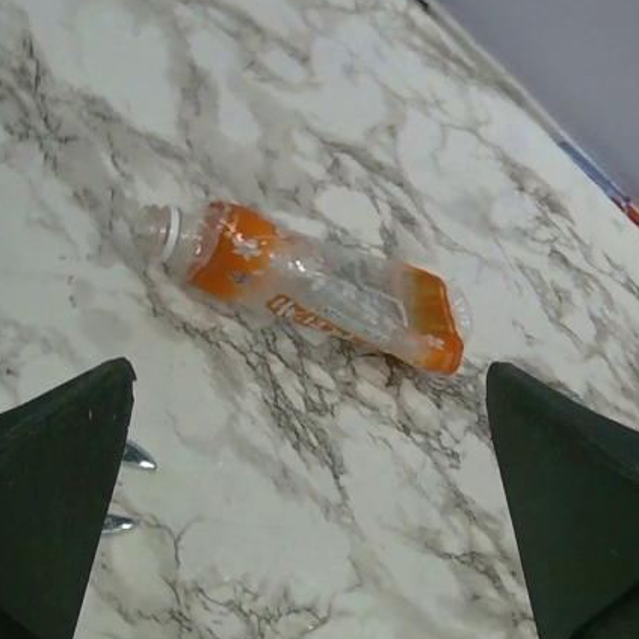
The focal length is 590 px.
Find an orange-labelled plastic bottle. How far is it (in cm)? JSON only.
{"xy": [382, 304], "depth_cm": 36.2}
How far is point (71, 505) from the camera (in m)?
0.114
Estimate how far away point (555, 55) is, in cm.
56.5
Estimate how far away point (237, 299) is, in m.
0.346
